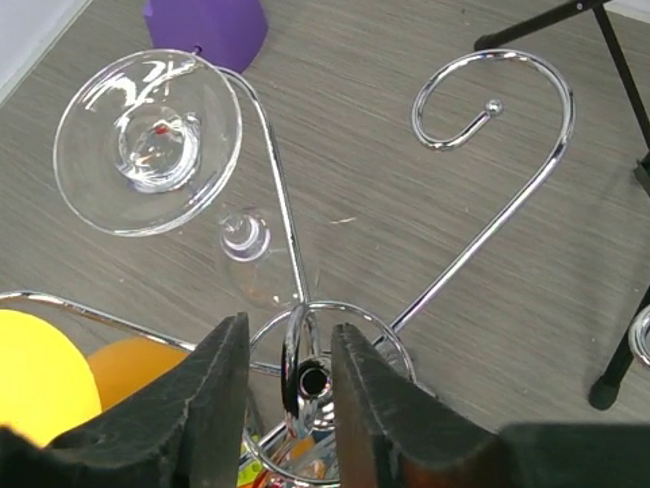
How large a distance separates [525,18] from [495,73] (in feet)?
0.250

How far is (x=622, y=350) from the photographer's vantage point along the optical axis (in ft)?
1.411

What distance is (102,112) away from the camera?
203 millimetres

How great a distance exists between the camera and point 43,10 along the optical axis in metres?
0.749

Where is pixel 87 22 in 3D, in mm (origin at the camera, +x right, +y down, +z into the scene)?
(-289, -268, 701)

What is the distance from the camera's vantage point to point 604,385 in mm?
449

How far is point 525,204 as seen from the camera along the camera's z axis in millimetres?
540

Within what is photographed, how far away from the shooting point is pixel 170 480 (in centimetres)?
6.1

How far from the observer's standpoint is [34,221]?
0.597 m

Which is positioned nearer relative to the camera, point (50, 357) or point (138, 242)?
point (50, 357)

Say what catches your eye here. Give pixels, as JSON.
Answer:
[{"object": "rack", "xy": [304, 375]}]

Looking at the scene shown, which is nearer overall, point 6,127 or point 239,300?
point 239,300

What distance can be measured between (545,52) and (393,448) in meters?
0.612

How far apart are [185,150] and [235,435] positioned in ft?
0.358

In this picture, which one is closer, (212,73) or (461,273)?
(212,73)

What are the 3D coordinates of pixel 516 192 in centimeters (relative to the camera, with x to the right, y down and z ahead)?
(17.5, -4.6, 54.6)

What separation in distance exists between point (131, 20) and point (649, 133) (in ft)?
1.842

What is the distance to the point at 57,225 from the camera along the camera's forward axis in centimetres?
59.2
